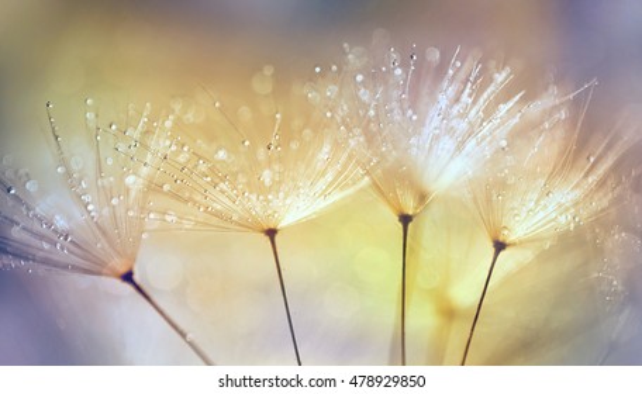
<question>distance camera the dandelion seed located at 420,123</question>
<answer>1.6 inches.</answer>
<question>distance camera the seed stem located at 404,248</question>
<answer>1.6 inches.</answer>
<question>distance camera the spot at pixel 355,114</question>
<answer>1.6 inches.</answer>
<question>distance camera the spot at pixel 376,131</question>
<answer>1.6 inches.</answer>
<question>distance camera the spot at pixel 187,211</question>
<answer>1.6 inches.</answer>
